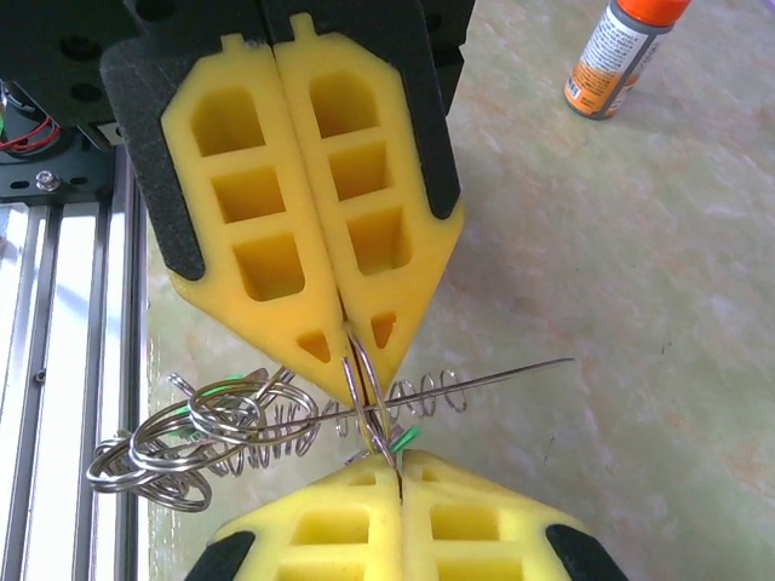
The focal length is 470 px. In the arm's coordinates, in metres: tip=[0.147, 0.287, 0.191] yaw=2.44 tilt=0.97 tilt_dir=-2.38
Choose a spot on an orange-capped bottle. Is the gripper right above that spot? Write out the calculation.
Orange-capped bottle: pixel (633, 27)
Spot straight below the gripper: (348, 532)
Gap right in the picture ≈ 0.201 m
Gap up in the picture ≈ 0.331 m
Picture right, in the arm's axes = (cos(yaw), sin(yaw)) = (cos(2.44), sin(2.44)) = (-0.764, 0.645)
Picture up, in the arm's axes = (-sin(yaw), cos(yaw)) = (-0.645, -0.764)
Move = gap right × picture right + gap up × picture up = 0.201 × (-0.764, 0.645) + 0.331 × (-0.645, -0.764) = (-0.367, -0.123) m
Target = tip + move = (0.147, 0.287) + (-0.367, -0.123) = (-0.220, 0.164) m
Distance to move = √((-0.367)² + (-0.123)²) = 0.387 m
Lined up (within 0.02 m)? 0.387 ≥ 0.02, so no
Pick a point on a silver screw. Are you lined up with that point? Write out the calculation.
Silver screw: pixel (46, 180)
Spot straight below the gripper: (348, 532)
Gap right in the picture ≈ -0.202 m
Gap up in the picture ≈ 0.204 m
Picture right, in the arm's axes = (cos(yaw), sin(yaw)) = (cos(2.44), sin(2.44)) = (-0.764, 0.645)
Picture up, in the arm's axes = (-sin(yaw), cos(yaw)) = (-0.645, -0.764)
Move = gap right × picture right + gap up × picture up = -0.202 × (-0.764, 0.645) + 0.204 × (-0.645, -0.764) = (0.023, -0.286) m
Target = tip + move = (0.147, 0.287) + (0.023, -0.286) = (0.170, 0.001) m
Distance to move = √(0.023² + (-0.286)²) = 0.287 m
Lined up (within 0.02 m)? 0.287 ≥ 0.02, so no
